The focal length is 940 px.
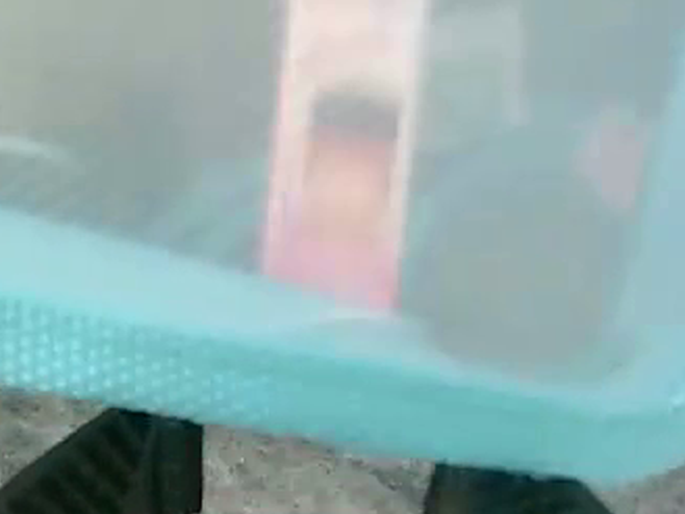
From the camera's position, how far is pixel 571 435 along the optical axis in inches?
4.30

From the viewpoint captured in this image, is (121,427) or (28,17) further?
(28,17)

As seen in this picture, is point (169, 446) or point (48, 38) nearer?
point (169, 446)

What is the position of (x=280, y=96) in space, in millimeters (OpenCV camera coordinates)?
(-11, -27, 158)

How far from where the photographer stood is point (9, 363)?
0.096 m

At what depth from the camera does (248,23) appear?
0.154 metres

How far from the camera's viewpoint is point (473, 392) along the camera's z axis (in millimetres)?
107

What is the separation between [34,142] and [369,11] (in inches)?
2.38

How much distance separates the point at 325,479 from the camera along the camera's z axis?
202 mm

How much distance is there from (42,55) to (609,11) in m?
0.094

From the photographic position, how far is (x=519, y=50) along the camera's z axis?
15.9cm

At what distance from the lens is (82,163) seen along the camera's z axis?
159 mm

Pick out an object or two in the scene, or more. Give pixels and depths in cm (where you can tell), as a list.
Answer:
- pouch [227,9]: 15.3 cm
- eraser [348,92]

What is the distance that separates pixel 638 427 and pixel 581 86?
0.070 m

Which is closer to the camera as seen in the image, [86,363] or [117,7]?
[86,363]

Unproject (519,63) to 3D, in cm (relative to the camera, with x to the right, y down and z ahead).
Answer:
(3.0, -3.2, 15.9)

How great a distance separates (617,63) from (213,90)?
0.222 feet

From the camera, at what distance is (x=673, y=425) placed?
112 millimetres
